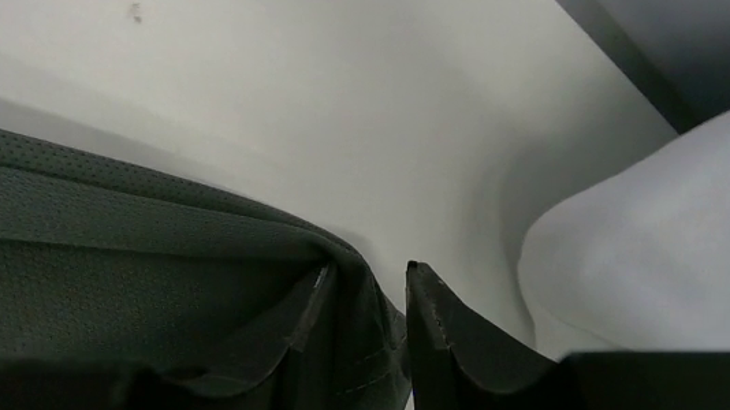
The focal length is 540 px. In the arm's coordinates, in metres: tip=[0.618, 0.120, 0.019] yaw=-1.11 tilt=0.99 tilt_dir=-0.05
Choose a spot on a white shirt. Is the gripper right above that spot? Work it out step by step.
White shirt: pixel (703, 242)
Going straight down, the gripper lands at: (369, 272)
Offset right in the image ≈ 0.072 m
Offset up in the image ≈ 0.008 m
Image right, in the arm's axes = (cos(yaw), sin(yaw)) = (cos(-1.11), sin(-1.11)) = (0.445, -0.896)
Image up, in the arm's axes = (-sin(yaw), cos(yaw)) = (0.896, 0.445)
Move = offset right * image right + offset up * image up = 0.072 * (0.445, -0.896) + 0.008 * (0.896, 0.445) = (0.039, -0.061) m
Target = tip + move = (0.618, 0.120) + (0.039, -0.061) = (0.657, 0.059) m
Length of the move = sqrt(0.039^2 + (-0.061)^2) = 0.072 m
Lined up (within 0.02 m)? 0.072 >= 0.02, so no
